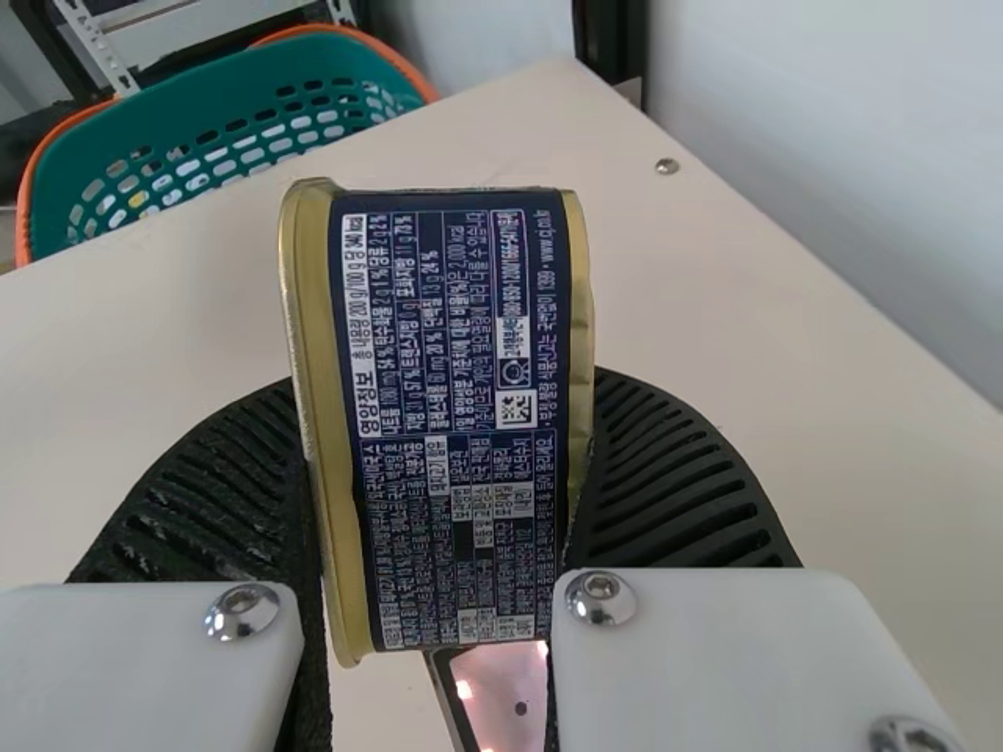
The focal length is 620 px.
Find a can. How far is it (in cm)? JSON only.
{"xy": [436, 304], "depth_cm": 9.2}
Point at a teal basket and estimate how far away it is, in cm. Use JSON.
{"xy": [276, 101], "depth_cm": 69.1}
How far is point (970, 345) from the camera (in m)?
0.30
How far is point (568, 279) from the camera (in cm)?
9.3
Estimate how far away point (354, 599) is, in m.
0.10
